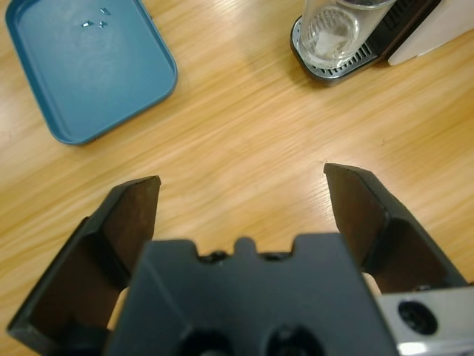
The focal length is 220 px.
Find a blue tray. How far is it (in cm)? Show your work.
Position in the image: (98, 62)
Edge pixels: (29, 80), (154, 26)
Size in pixels = sqrt((154 - 29)^2 + (80 - 26)^2) = 136 px
Physical size: about 17.3 cm
Distance = focal length * physical size / size in pixels = 220 * 17.3 / 136 = 28.0 cm
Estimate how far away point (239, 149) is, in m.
0.262
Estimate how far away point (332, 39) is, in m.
0.198
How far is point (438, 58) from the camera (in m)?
0.259
